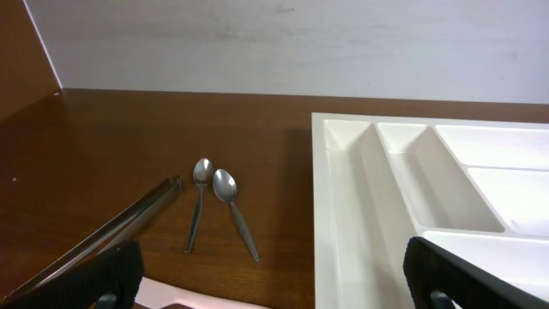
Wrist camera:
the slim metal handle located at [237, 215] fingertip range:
240 mm
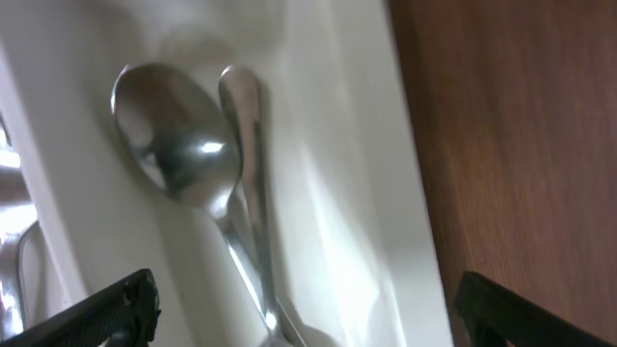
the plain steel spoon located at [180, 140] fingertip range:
83 mm
